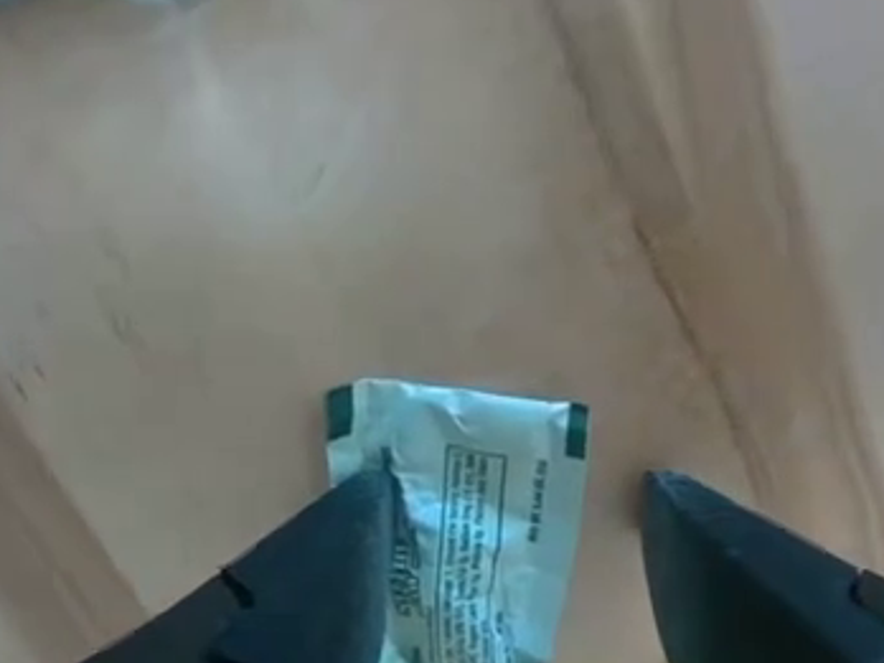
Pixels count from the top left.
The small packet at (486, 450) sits 2.0 centimetres from the gripper's fingertips.
